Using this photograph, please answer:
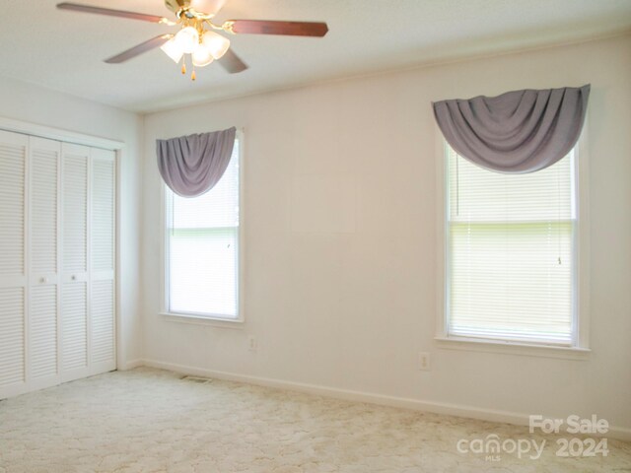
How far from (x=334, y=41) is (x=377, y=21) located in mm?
370

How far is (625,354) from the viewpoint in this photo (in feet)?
9.17

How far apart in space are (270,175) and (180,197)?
107 cm

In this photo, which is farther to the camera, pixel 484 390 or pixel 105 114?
pixel 105 114

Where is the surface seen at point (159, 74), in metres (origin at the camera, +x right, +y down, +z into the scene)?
(-1.24, -1.28, 3.54)

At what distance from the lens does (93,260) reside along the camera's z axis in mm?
4219

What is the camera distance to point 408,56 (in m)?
3.20

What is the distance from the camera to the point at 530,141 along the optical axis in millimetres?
2920

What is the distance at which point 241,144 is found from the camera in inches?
158

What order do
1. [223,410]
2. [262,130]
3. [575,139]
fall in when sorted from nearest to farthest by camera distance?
[575,139] < [223,410] < [262,130]

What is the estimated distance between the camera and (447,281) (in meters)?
3.24

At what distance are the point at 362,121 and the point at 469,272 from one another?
4.64ft

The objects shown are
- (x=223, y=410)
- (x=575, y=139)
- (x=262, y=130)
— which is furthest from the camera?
(x=262, y=130)

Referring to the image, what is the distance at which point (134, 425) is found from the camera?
10.1ft

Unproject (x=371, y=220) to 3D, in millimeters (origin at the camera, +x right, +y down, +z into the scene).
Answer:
(433, -126, 3475)

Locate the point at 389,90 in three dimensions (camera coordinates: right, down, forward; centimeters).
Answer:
(57, -113, 345)

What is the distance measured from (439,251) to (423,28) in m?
1.50

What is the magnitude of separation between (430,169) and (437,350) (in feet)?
4.34

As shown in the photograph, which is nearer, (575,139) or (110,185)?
(575,139)

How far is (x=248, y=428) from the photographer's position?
3008 millimetres

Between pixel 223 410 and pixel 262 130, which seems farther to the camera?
pixel 262 130

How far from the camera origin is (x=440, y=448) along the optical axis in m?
2.70

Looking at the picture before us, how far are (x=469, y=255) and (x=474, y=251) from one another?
44 millimetres
